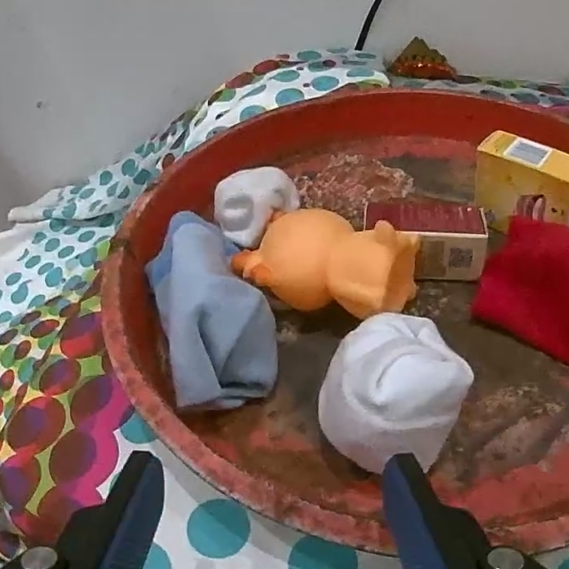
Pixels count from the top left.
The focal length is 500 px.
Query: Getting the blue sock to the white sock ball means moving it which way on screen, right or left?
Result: Right
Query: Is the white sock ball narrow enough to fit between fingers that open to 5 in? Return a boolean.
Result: True
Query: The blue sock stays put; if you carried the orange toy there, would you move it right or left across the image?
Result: Left
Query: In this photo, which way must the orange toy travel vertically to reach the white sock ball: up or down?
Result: Down
